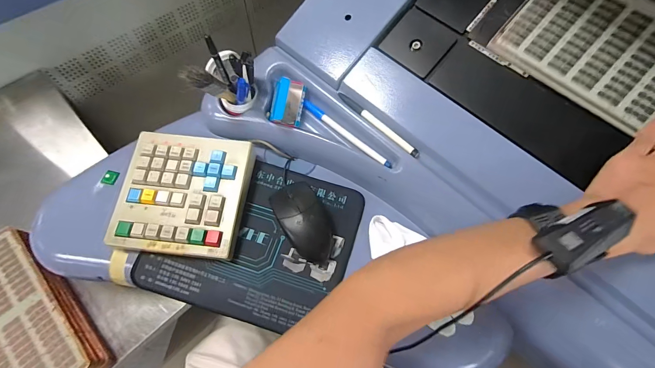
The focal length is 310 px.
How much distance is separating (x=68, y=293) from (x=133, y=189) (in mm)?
202

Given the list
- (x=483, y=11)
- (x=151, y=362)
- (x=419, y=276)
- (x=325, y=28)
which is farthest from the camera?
(x=151, y=362)

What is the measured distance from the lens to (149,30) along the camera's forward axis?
768 millimetres

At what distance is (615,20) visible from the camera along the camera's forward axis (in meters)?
0.355

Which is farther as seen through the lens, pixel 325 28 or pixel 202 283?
pixel 325 28

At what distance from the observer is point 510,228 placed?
0.279 m

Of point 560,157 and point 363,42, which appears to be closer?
point 560,157

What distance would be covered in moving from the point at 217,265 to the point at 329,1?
388mm

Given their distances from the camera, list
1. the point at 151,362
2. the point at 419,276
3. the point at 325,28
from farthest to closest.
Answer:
1. the point at 151,362
2. the point at 325,28
3. the point at 419,276

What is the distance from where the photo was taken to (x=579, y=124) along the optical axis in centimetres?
35.0

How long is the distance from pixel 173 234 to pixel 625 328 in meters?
0.506

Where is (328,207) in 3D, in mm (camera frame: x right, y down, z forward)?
(1, 32, 429)

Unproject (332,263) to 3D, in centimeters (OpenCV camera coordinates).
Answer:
(0.6, 10.1, 40.0)

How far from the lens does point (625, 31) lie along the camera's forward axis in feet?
1.150

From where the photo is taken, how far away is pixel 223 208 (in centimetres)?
39.9

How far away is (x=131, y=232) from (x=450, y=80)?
1.435ft

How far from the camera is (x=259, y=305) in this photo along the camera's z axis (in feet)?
1.261

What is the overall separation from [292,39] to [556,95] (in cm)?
34.1

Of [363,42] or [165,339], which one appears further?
[165,339]

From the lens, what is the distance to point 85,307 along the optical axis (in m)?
0.474

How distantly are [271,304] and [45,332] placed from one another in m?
0.308

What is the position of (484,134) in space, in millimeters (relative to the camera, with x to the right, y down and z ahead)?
(190, -60, 382)

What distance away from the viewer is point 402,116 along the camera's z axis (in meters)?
0.403
